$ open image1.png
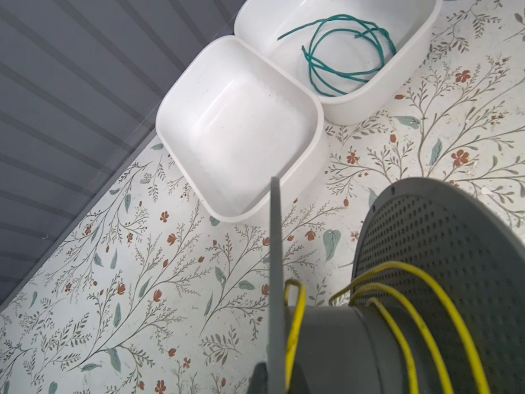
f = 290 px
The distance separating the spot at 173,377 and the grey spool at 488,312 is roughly thirty-six centimetres.
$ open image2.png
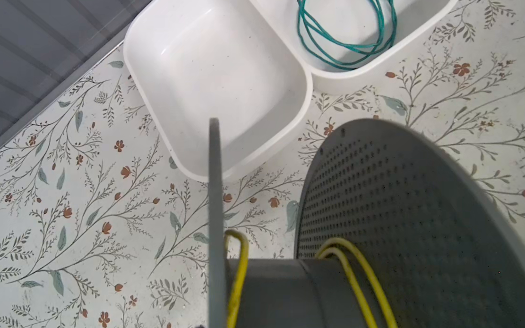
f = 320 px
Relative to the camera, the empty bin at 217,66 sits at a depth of forty-two centimetres.
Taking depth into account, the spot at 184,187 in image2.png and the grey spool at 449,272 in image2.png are thirty-three centimetres apart.
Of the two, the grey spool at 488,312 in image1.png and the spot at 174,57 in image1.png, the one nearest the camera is the grey spool at 488,312 in image1.png.
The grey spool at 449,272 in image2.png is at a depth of nine centimetres.
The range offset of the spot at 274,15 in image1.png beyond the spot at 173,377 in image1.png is ten centimetres.
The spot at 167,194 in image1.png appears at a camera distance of forty-six centimetres.
